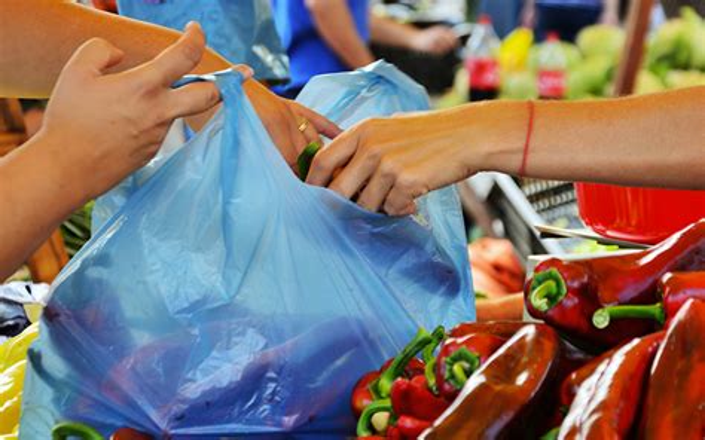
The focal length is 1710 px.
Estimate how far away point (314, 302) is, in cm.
133.2
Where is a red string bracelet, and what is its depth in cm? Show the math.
Position in the image: (528, 138)
Opposite edges: (522, 176), (533, 101)
Size in the image = sqrt((533 - 522)^2 + (176 - 101)^2) = 76 px
Actual size ≈ 6.3 cm
Depth = focal length * actual size / size in the image = 1710 * 6.3 / 76 = 141.8 cm
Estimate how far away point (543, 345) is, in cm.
118.6
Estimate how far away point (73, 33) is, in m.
1.537
